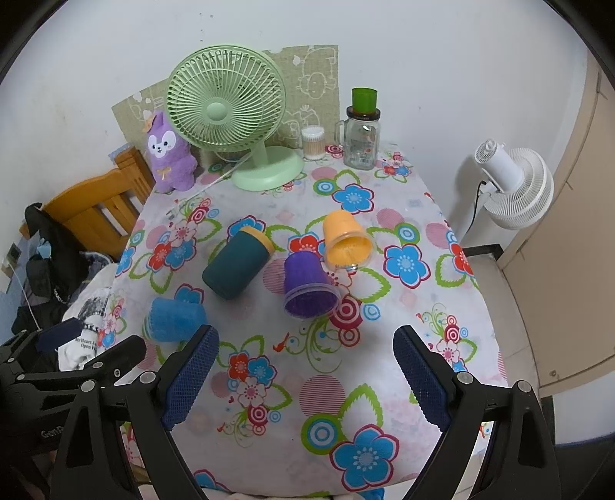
> If you trim the photo inward from its left edge, which gets cut off first, the purple cup seen at (308, 287) or the blue cup seen at (175, 319)?
the blue cup
> If the purple cup seen at (308, 287) started tipping sideways toward the blue cup seen at (175, 319), which side of the purple cup seen at (308, 287), right or left as the camera sees it, would need a brace?
left
